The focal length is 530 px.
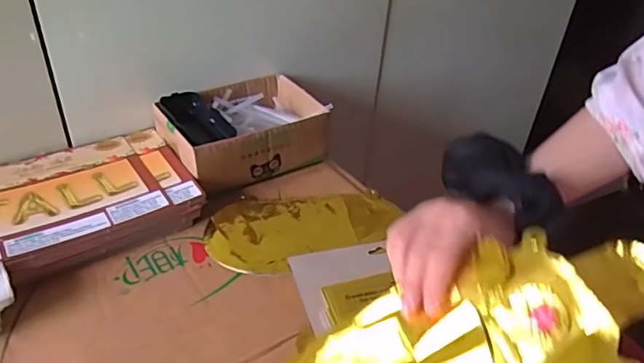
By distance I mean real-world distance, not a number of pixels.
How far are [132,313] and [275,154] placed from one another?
251mm

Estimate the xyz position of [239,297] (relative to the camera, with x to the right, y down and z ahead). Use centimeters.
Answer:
(-7.9, 11.0, 50.0)

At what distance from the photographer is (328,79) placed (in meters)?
0.82

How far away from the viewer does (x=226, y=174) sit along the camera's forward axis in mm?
612

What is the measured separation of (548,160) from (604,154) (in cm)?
4.4

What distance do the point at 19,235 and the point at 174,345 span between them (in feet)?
0.64

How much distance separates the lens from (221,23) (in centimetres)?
76.1

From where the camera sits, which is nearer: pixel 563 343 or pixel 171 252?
pixel 563 343

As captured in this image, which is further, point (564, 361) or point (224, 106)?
point (224, 106)

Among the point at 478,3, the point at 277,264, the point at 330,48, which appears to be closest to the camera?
the point at 277,264

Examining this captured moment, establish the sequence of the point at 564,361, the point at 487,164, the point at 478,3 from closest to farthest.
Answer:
the point at 564,361 → the point at 487,164 → the point at 478,3

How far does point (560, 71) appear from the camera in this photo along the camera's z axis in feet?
3.76

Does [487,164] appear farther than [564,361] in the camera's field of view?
Yes

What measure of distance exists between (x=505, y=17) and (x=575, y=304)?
897mm

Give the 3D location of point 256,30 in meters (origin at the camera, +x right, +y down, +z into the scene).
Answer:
(-0.097, -0.223, 0.777)

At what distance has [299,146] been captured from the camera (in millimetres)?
656

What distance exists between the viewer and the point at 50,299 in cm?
49.1

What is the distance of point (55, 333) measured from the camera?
1.509 feet

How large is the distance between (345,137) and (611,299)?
600 mm

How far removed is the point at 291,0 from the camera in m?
0.77

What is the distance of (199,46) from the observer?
759 millimetres

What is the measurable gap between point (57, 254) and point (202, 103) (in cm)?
26.4

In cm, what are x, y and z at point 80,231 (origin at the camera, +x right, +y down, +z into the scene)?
(-23.9, 4.9, 52.1)
